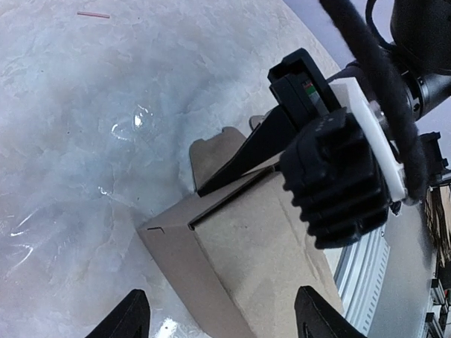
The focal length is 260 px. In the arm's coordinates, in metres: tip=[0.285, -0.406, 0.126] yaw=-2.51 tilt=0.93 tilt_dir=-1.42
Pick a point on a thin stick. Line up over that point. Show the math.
Thin stick: pixel (80, 13)
Going straight down, the gripper lands at: (142, 279)
Error right in the picture ≈ -0.097 m
Error up in the picture ≈ 0.241 m
Picture right, in the arm's axes = (cos(yaw), sin(yaw)) = (cos(-2.51), sin(-2.51)) = (-0.807, -0.590)
Picture up, in the arm's axes = (-sin(yaw), cos(yaw)) = (0.590, -0.807)
Move = error right · picture right + error up · picture up = -0.097 · (-0.807, -0.590) + 0.241 · (0.590, -0.807) = (0.220, -0.137) m
New position = tip + move = (0.285, -0.406) + (0.220, -0.137) = (0.505, -0.543) m
Length of the move = √(0.220² + (-0.137)²) = 0.259 m
Already lined up (within 0.02 m)? 0.259 ≥ 0.02, so no
